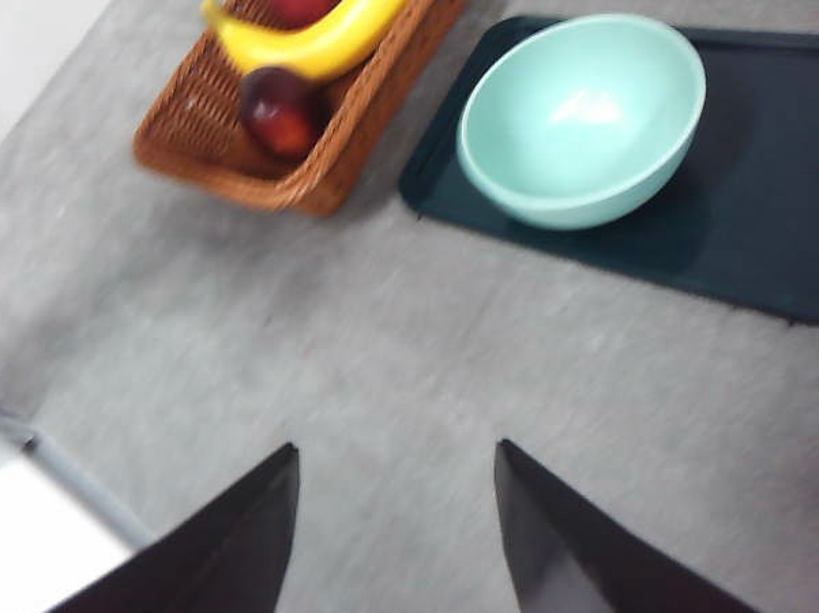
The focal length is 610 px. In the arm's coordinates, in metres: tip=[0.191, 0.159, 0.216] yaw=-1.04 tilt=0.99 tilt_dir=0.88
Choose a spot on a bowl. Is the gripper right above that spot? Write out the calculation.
Bowl: at (581, 119)
Where the gripper would land: (594, 584)
Gap right in the picture ≈ 0.036 m (measured parallel to the ground, though from here the point appears left of the landing spot)
Gap up in the picture ≈ 0.255 m
Picture right, in the arm's axes = (cos(yaw), sin(yaw)) = (cos(-1.04), sin(-1.04)) = (0.506, -0.862)
Picture up, in the arm's axes = (-sin(yaw), cos(yaw)) = (0.862, 0.506)
Move = gap right × picture right + gap up × picture up = 0.036 × (0.506, -0.862) + 0.255 × (0.862, 0.506) = (0.238, 0.098) m
New position = tip + move = (0.191, 0.159) + (0.238, 0.098) = (0.429, 0.257) m
Distance to move = √(0.238² + 0.098²) = 0.257 m
Lined up (within 0.02 m)? 0.257 ≥ 0.02, so no
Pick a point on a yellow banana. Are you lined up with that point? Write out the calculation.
Yellow banana: at (322, 37)
Where the gripper would land: (594, 584)
Gap right in the picture ≈ -0.121 m
Gap up in the picture ≈ 0.361 m
Picture right, in the arm's axes = (cos(yaw), sin(yaw)) = (cos(-1.04), sin(-1.04)) = (0.506, -0.862)
Picture up, in the arm's axes = (-sin(yaw), cos(yaw)) = (0.862, 0.506)
Move = gap right × picture right + gap up × picture up = -0.121 × (0.506, -0.862) + 0.361 × (0.862, 0.506) = (0.250, 0.287) m
New position = tip + move = (0.191, 0.159) + (0.250, 0.287) = (0.441, 0.446) m
Distance to move = √(0.250² + 0.287²) = 0.381 m
Lined up (within 0.02 m)? 0.381 ≥ 0.02, so no
